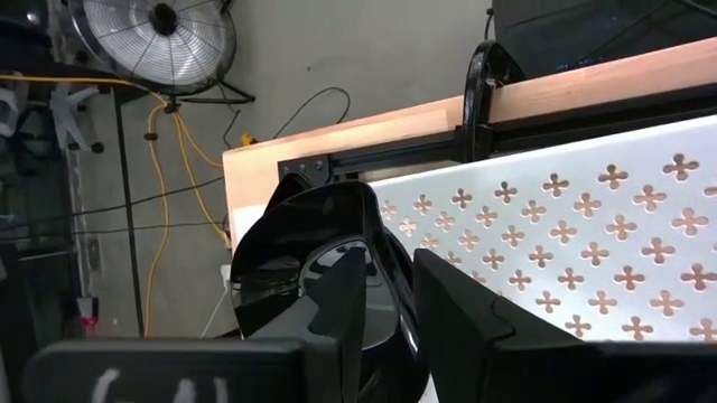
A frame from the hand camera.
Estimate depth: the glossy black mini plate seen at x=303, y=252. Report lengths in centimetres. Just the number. 13.6
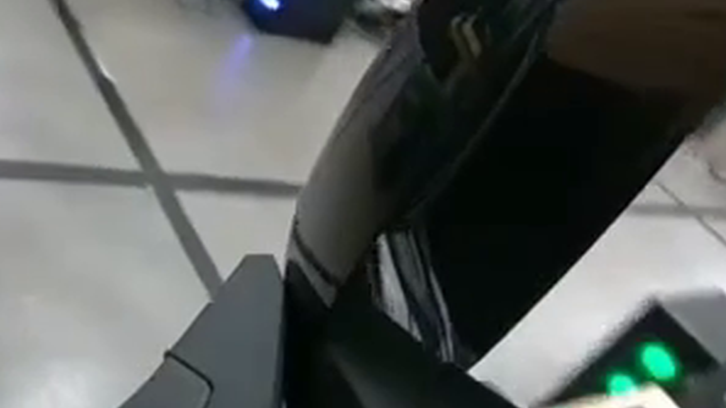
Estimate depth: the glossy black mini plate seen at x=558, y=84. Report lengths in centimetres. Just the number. 10.8
